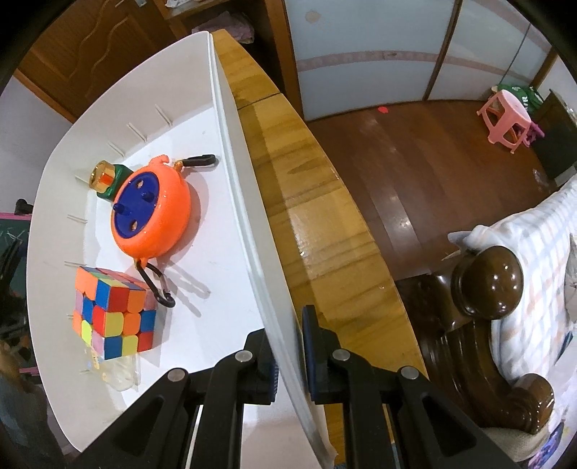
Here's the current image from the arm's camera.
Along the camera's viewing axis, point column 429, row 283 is 343 millimeters out.
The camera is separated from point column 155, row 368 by 145 millimeters.
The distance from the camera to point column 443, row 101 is 854 millimeters.
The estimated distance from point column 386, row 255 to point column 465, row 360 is 484 millimeters.
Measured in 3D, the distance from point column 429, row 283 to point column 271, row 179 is 338 millimeters.
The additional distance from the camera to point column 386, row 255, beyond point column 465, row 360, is 424 millimeters.
